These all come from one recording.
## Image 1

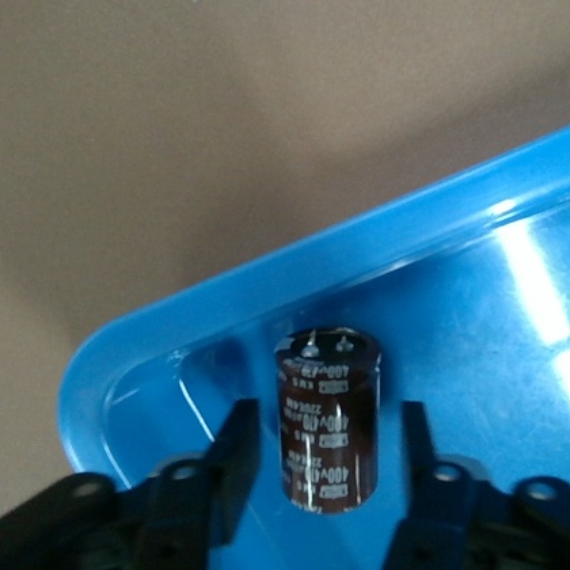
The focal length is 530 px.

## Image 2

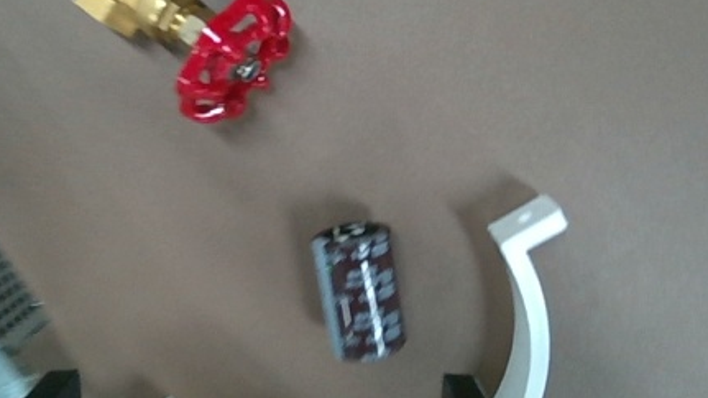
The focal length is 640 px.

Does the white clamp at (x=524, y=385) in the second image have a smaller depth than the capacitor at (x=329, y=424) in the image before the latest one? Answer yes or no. No
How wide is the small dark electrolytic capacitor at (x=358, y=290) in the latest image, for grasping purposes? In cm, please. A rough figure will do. Approx. 3 cm
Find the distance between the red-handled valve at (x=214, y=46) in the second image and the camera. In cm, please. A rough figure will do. Approx. 20 cm
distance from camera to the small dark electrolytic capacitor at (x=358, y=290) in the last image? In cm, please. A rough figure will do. Approx. 24 cm
